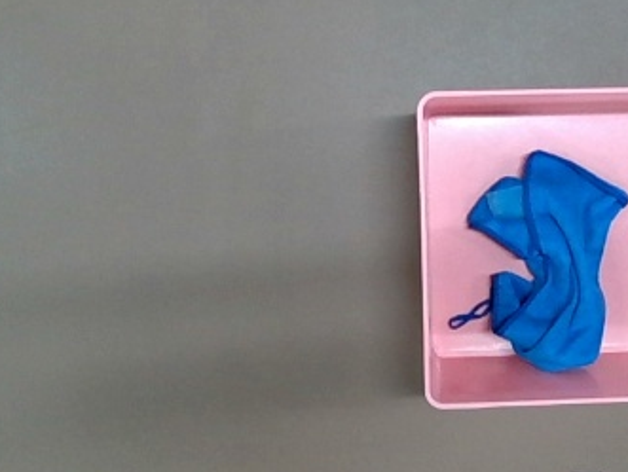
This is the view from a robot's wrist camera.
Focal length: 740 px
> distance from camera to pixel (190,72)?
~64.7cm.
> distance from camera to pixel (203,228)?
~66.4cm.
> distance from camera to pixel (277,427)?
~68.0cm.
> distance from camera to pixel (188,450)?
~69.2cm.
